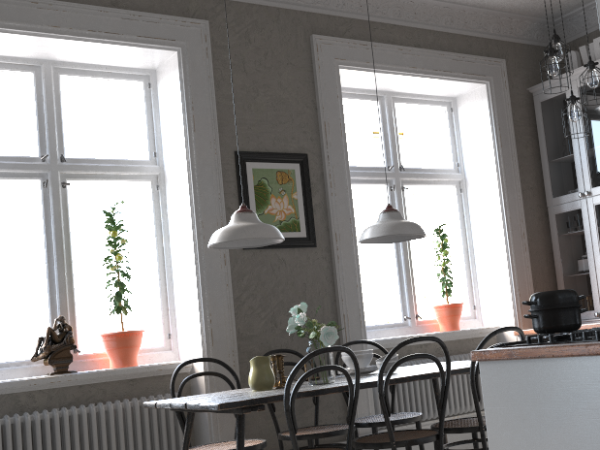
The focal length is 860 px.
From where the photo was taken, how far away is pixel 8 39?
4924mm

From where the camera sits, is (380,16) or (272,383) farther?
(380,16)

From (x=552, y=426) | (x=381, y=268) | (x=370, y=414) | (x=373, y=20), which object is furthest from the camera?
(x=381, y=268)

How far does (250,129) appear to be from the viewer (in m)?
5.48

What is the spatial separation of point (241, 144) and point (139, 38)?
0.87 metres

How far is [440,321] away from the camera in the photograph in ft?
20.7

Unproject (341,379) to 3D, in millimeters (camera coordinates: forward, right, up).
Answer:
(4469, 219, -808)

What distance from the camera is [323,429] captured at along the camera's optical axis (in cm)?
489

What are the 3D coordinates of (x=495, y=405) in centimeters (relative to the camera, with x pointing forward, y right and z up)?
(287, 67, -62)

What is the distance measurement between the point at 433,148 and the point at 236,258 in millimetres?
6581

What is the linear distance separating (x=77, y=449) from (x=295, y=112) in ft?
8.04

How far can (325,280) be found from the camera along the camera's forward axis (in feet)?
18.3

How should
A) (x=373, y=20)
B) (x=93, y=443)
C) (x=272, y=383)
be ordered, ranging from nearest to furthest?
(x=272, y=383) < (x=93, y=443) < (x=373, y=20)

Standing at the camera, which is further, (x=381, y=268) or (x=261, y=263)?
(x=381, y=268)

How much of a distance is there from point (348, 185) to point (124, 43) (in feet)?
5.49

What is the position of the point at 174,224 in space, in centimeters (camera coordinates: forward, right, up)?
(540, -77, 0)

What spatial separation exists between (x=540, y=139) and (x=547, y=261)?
968mm

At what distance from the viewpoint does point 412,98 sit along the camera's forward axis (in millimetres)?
6686

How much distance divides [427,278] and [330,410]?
18.9ft

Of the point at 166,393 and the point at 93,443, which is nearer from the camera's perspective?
the point at 93,443

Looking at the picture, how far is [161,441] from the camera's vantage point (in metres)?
5.03

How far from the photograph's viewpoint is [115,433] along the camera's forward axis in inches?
195

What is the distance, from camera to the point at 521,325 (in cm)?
632
